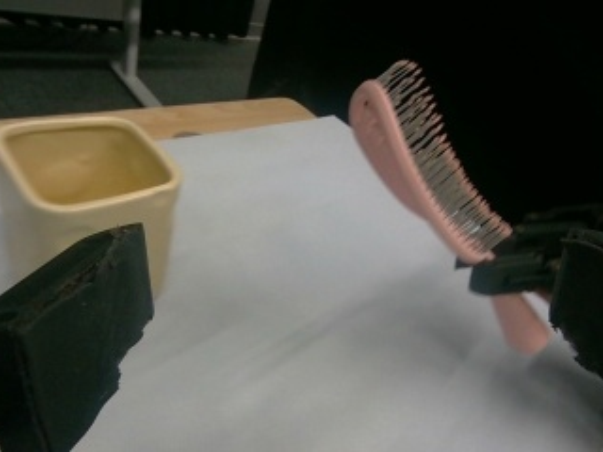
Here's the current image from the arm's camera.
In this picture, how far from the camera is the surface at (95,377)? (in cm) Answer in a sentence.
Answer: Looking through the camera, the surface at (95,377) is about 7 centimeters away.
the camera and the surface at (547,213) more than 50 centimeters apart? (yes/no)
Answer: no
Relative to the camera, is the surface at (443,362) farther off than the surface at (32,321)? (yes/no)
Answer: yes
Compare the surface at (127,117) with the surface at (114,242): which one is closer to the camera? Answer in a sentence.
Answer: Of the surface at (127,117) and the surface at (114,242), the shallower in depth is the surface at (114,242).
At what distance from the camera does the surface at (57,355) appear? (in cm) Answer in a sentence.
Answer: The range from the camera to the surface at (57,355) is 6 centimeters.
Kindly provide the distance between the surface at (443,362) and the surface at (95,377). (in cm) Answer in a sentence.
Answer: From the surface at (443,362) to the surface at (95,377) it is 33 centimeters.
